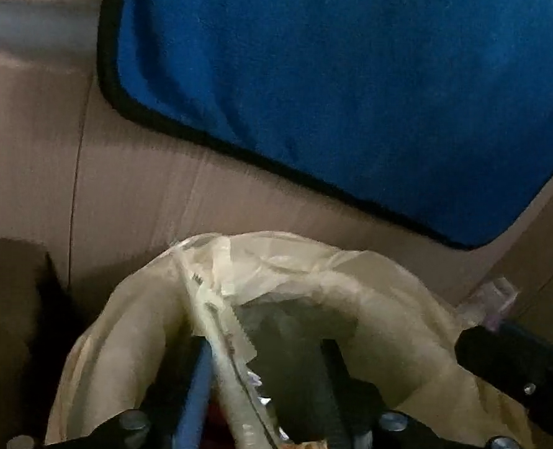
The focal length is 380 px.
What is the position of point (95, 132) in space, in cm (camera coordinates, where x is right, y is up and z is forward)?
(-8.8, 4.6, 16.8)

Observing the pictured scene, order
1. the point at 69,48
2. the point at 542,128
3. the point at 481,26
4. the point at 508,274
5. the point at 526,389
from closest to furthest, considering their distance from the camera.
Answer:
the point at 526,389
the point at 69,48
the point at 481,26
the point at 542,128
the point at 508,274

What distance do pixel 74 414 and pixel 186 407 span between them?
0.225 feet

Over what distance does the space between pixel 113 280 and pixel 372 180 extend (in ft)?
0.588

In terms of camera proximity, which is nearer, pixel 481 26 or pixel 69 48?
pixel 69 48

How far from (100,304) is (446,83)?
26.6cm

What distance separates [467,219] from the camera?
286 mm

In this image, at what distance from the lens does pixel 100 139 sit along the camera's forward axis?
0.171 m

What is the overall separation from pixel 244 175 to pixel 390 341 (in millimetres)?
142

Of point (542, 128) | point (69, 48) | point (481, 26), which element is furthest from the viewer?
point (542, 128)

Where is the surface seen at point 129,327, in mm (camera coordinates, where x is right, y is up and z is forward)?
(-67, -46, 159)

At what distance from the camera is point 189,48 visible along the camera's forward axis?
14.6 cm

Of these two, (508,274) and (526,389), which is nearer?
(526,389)

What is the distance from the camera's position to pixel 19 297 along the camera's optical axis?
167 mm

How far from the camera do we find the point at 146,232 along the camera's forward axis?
0.718ft

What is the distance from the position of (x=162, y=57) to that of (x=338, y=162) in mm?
113

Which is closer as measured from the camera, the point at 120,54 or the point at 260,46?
the point at 120,54

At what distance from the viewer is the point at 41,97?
0.147 m

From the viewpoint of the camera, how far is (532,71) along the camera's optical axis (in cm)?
19.8

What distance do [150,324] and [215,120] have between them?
0.101 m

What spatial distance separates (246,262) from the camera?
0.728ft

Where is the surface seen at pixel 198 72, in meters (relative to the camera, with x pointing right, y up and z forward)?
(-0.033, 0.066, 0.155)

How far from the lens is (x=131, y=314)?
16.6 cm
